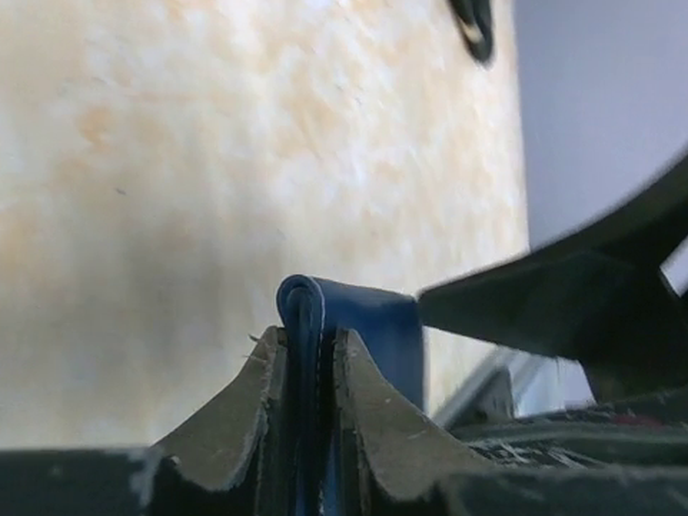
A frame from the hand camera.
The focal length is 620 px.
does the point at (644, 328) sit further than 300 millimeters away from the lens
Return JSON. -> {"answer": false}
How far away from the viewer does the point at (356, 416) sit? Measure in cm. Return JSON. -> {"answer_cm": 9.3}
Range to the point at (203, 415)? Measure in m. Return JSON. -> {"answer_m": 0.092}
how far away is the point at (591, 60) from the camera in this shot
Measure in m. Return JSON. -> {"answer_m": 0.650}
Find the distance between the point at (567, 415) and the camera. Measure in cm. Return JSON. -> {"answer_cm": 18.0}
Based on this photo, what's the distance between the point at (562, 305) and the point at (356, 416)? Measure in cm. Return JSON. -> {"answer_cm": 16.8}
